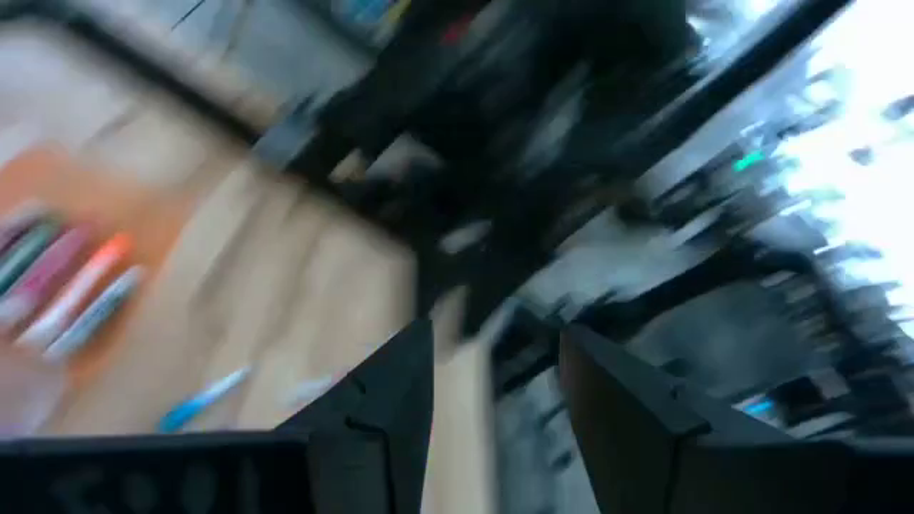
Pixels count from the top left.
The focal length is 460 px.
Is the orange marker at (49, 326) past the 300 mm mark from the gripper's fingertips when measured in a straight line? yes
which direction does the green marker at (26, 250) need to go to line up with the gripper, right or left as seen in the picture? right
